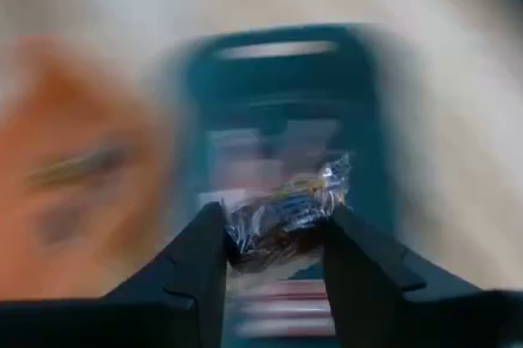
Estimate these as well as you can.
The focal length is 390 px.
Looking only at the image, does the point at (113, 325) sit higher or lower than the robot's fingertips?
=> lower
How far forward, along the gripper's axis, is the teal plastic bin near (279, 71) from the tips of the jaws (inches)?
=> 8
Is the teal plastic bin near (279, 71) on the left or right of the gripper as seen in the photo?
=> right
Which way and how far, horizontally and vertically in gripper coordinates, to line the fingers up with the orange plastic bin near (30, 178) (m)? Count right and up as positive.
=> [-0.18, -0.07]
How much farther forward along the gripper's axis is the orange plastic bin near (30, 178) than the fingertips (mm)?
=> 192
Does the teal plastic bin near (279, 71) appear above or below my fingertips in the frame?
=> above
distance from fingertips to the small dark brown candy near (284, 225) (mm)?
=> 18
